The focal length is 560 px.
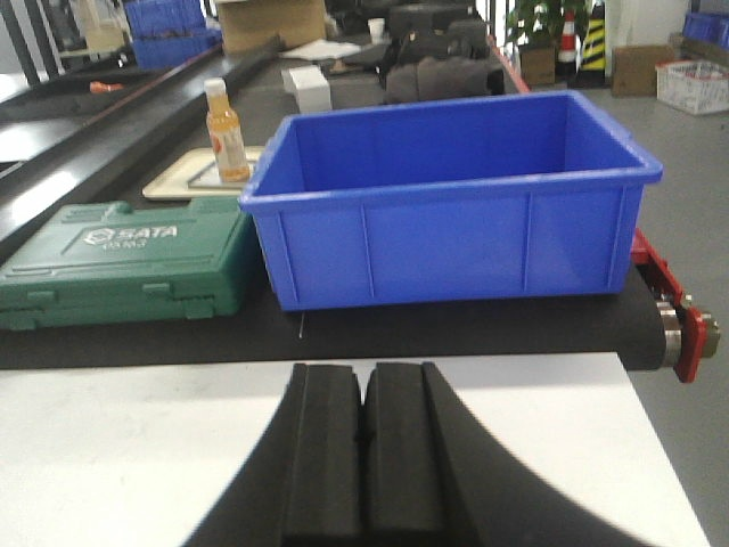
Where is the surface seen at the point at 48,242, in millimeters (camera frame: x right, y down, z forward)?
(-467, -20, 847)

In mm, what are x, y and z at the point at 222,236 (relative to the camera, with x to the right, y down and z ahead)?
(-199, -27, 802)

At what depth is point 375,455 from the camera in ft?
0.293

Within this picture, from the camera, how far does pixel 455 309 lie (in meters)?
0.727

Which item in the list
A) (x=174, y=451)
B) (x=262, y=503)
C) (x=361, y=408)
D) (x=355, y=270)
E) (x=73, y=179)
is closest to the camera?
(x=262, y=503)

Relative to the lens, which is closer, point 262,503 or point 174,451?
point 262,503

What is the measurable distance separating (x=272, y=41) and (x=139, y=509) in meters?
2.165

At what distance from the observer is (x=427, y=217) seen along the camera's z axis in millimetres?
663

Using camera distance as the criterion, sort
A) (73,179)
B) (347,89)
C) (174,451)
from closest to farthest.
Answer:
(174,451) → (73,179) → (347,89)

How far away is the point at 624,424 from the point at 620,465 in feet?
0.180

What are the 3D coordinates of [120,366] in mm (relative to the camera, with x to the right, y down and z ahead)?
(-323, 148, 757)

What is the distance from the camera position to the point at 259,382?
0.703 m

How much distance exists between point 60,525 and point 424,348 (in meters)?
0.428

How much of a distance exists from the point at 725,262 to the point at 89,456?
2.191 meters

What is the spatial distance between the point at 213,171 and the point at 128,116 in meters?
0.652

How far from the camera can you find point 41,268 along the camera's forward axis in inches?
30.69

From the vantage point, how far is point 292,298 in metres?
0.735

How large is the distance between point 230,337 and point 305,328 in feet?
0.332

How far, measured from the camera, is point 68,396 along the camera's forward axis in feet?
2.361

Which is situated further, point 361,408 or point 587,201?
point 587,201

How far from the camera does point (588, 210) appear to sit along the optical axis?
648 millimetres

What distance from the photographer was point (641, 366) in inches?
26.99

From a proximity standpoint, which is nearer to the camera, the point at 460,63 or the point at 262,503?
the point at 262,503
